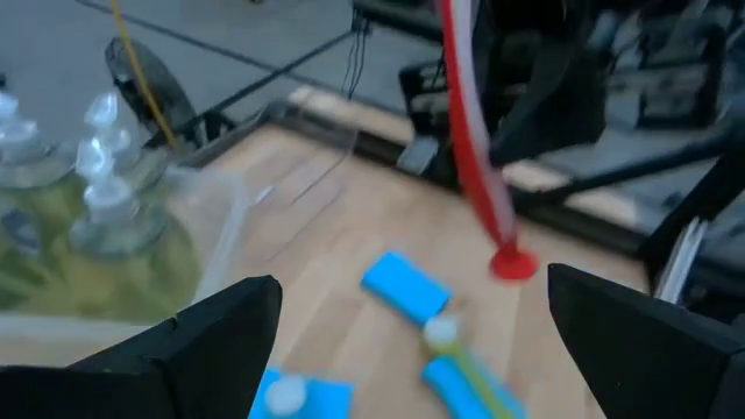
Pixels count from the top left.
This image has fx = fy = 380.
Scanning the image from right to left, is the red brush at pixel (x=482, y=182) passed before the soap bottle at pixel (x=141, y=164)? yes
Which side of the blue sponge at pixel (x=394, y=279) needs a block so the soap bottle at pixel (x=141, y=164) can't slide sideways into it, right or left, from the camera's view? left
Which direction should the soap bottle at pixel (x=141, y=164) be pushed, away from the camera or toward the camera, so it ends up the same distance from the lens as the red brush at pixel (x=482, y=182)? toward the camera
Suppose a person claims the blue sponge at pixel (x=394, y=279) is farther from the lens than the soap bottle at pixel (x=141, y=164). Is that person right or wrong? right
Using a camera frame where z increases straight out from the lens, is the z value of the blue sponge at pixel (x=394, y=279) smaller than that of the red brush at pixel (x=482, y=182)? no
